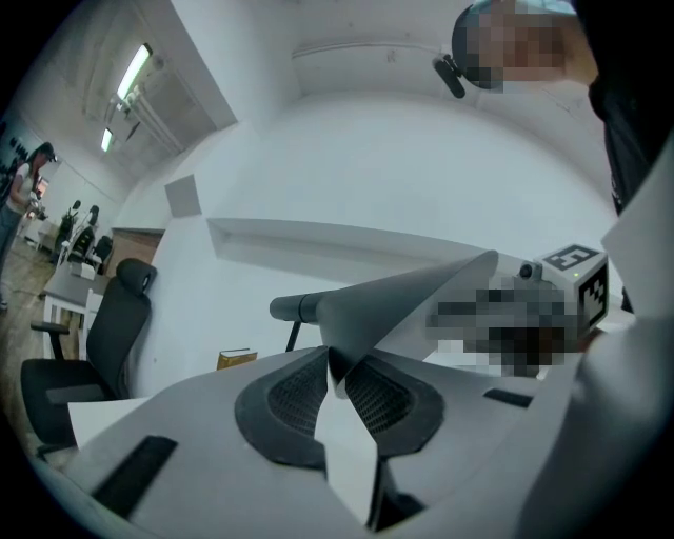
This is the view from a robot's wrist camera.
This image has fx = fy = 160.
Range to the point at [191, 296]?
=> 61.3 centimetres
Now determine: the point at [431, 256] or the point at [249, 262], which is farther from the camera?
=> The point at [249, 262]
Let me know the depth of the point at [480, 245].
=> 41.3 centimetres
Measure how far the point at [249, 262] and the point at [191, 296] are from each other.
=> 35.2 centimetres
